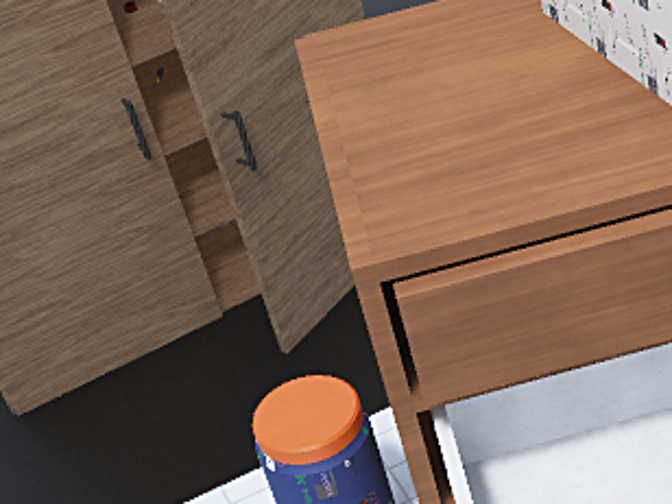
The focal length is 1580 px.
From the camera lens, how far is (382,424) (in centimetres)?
121.4

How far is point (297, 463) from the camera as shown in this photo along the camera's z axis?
1.022m

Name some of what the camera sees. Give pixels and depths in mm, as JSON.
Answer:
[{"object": "jar", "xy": [328, 478], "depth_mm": 1027}]

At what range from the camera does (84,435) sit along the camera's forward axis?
260.2 centimetres

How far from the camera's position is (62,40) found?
2394 mm

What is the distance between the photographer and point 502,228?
76.2 centimetres

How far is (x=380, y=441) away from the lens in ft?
3.934

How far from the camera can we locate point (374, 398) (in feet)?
8.234

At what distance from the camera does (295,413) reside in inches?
41.02
